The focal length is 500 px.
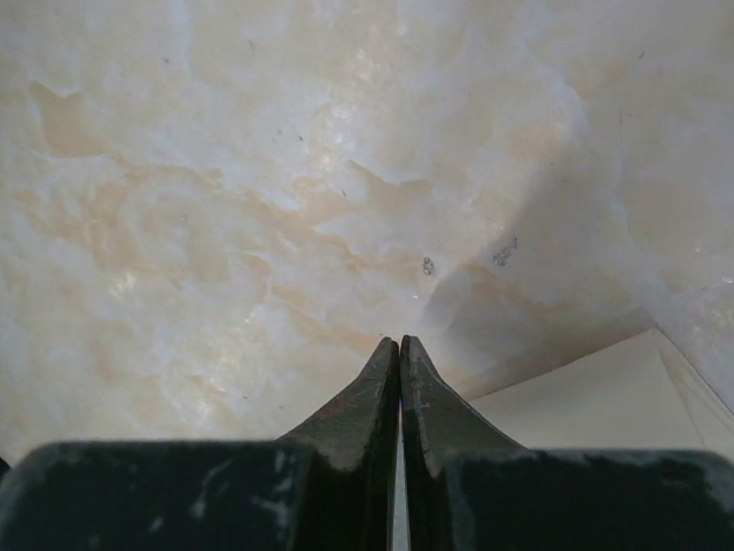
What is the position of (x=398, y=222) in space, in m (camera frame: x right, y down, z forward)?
(0.010, -0.017, 0.159)

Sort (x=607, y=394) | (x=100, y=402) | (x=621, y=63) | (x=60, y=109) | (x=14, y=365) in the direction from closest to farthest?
(x=621, y=63) < (x=607, y=394) < (x=60, y=109) < (x=100, y=402) < (x=14, y=365)

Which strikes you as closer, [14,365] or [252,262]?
[252,262]

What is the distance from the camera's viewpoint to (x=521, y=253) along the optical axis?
0.143 metres

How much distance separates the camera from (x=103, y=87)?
0.200 m

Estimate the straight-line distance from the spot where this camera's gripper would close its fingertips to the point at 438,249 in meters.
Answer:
0.033

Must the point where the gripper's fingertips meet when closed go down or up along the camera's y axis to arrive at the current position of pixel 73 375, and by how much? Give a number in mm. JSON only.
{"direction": "down", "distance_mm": 31}

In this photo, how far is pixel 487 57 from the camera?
0.132 m

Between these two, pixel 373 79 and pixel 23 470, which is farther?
pixel 373 79

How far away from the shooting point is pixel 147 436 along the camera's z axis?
259 mm

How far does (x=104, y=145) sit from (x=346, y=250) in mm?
114

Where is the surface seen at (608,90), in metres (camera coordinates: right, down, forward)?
(0.061, -0.047, 0.121)

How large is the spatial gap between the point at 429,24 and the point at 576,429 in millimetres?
129

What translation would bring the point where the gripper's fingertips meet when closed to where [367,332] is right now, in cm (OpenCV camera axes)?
(-1.0, -0.1, 2.9)

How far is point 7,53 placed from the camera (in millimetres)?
219

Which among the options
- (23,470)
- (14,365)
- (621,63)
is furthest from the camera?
(14,365)

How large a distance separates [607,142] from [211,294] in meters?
0.156

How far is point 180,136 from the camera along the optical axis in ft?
0.622

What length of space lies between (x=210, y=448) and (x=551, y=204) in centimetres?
12.3

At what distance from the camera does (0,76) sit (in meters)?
0.225

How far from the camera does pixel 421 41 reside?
13.9 centimetres

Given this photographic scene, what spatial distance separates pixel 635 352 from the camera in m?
0.136

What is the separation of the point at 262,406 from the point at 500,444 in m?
0.157

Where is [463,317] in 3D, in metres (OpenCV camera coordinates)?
(0.031, 0.014, 0.158)

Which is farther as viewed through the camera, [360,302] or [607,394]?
[360,302]

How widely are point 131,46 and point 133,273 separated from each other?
0.092m

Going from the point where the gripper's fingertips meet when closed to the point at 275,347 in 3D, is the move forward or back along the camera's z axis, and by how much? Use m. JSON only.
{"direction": "forward", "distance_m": 0.051}
